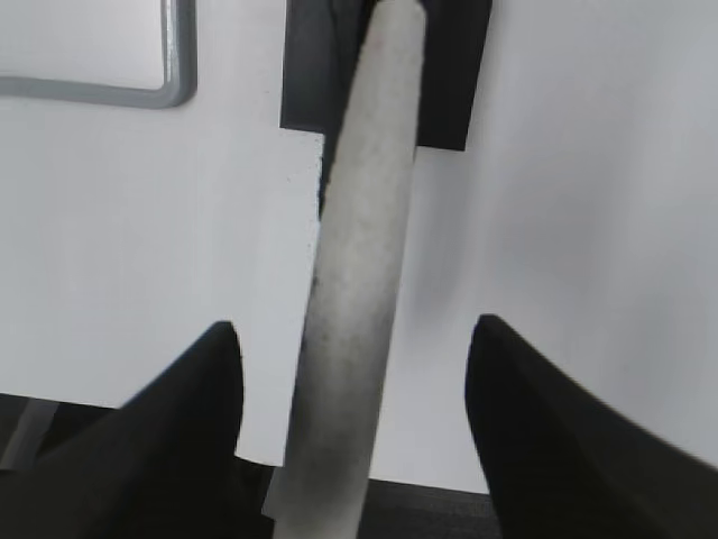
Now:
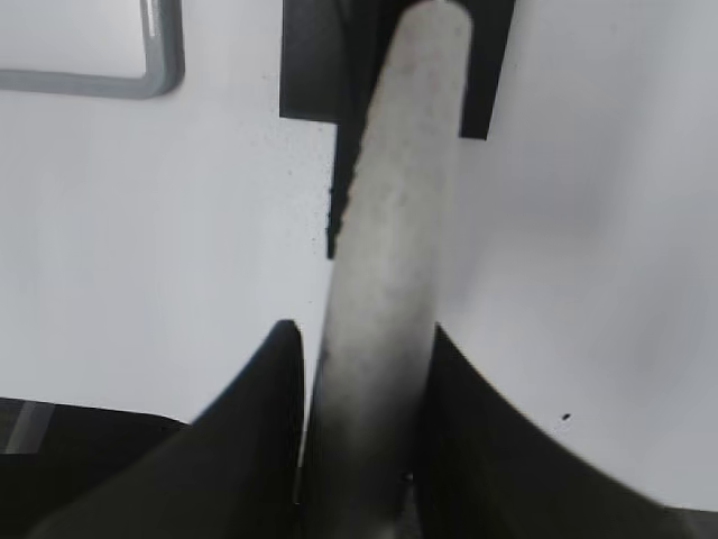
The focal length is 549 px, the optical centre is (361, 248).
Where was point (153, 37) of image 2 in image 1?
[170, 51]
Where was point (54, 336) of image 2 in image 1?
[60, 332]
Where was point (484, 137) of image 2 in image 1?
[462, 148]
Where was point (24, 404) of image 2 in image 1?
[27, 403]
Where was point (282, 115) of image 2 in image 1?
[282, 126]
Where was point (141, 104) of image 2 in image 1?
[157, 114]
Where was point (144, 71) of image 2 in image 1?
[161, 83]
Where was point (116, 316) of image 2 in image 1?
[120, 313]
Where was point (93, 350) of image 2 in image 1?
[97, 347]
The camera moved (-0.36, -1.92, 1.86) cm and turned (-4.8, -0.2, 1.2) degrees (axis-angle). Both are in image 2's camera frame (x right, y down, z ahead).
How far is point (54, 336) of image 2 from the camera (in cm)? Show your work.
In image 1: (60, 332)
Lens distortion: small
Corrected for the turn = (60, 332) rotated by (4.8, 0.2, -1.2) degrees = (67, 291)
Parallax in y = 291 - 336 = -45 px
Pixels from centre = 291 - 248 = 43 px
Depth = (focal length · move down - pixels from centre · move ahead) / parallax = (549 · (-1.92) - 43 · 1.86) / (-45) = (-1054.08 - 79.98) / (-45) = -1134.06 / (-45) = 25.2 cm
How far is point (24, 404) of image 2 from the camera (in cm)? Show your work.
In image 1: (27, 403)
Lens distortion: small
Corrected for the turn = (27, 403) rotated by (4.8, 0.2, -1.2) degrees = (39, 361)
Parallax in y = 361 - 404 = -43 px
Pixels from centre = 361 - 248 = 113 px
Depth = (focal length · move down - pixels from centre · move ahead) / parallax = (549 · (-1.92) - 113 · 1.86) / (-43) = (-1054.08 - 210.18) / (-43) = -1264.26 / (-43) = 29.4 cm
